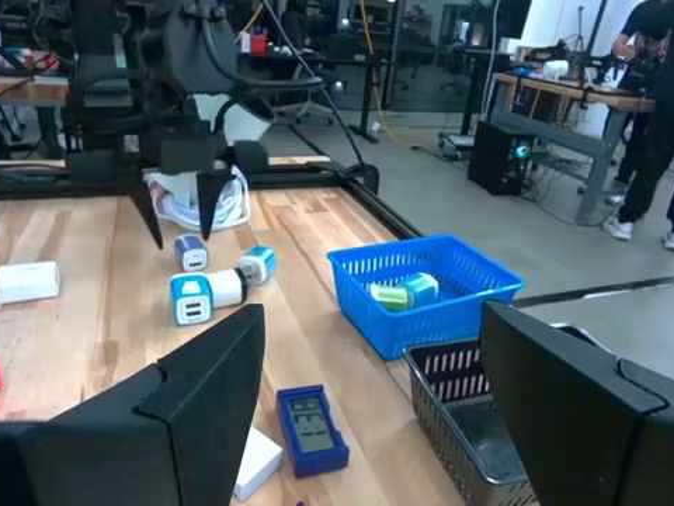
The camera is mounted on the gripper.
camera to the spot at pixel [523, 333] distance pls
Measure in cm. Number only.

8.5

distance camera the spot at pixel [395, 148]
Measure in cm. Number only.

464.6

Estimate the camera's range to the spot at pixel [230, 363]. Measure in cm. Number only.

8.2

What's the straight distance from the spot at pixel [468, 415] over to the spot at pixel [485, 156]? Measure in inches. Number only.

139.8

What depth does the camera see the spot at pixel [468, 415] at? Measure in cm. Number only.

33.6

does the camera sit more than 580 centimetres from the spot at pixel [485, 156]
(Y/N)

N

